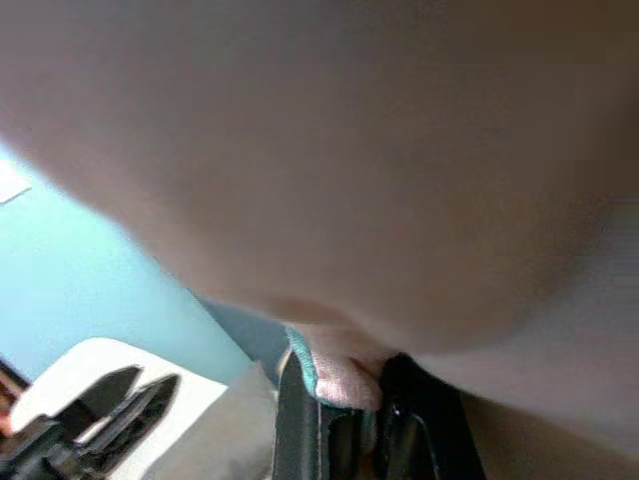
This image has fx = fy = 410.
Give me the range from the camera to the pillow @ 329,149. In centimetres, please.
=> 4.8cm
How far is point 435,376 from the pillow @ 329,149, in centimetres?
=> 4.3cm
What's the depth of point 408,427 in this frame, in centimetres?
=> 6.7cm
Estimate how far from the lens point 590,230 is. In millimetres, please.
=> 50mm
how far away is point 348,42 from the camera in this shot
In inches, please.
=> 1.7in
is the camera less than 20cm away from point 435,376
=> Yes
